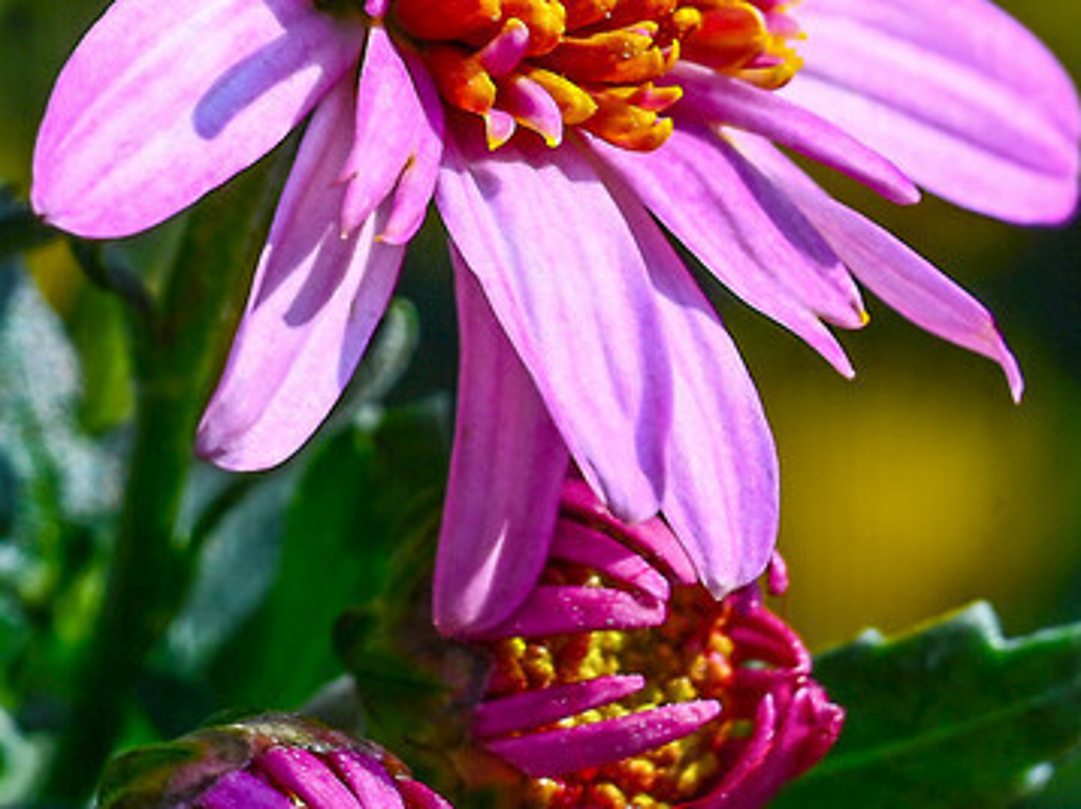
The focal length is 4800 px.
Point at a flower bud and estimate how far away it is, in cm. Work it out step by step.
Position in the image: (605, 701)
Opposite edges: (357, 683), (840, 713)
Apparent size = √((840 - 357)² + (713 - 683)²) = 484 px
Real size ≈ 1.4 cm
Depth = focal length · real size / apparent size = 4800 · 1.4 / 484 = 13.9 cm
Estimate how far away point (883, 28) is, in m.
0.152
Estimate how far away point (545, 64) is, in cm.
14.3
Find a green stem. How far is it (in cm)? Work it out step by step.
Position in the image: (164, 463)
Opposite edges: (86, 774), (246, 173)
Apparent size = √((246 - 86)² + (774 - 173)²) = 622 px
Real size ≈ 1.9 cm
Depth = focal length · real size / apparent size = 4800 · 1.9 / 622 = 14.7 cm
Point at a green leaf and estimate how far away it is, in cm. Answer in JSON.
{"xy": [928, 747], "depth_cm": 14.9}
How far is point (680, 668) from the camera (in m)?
0.139
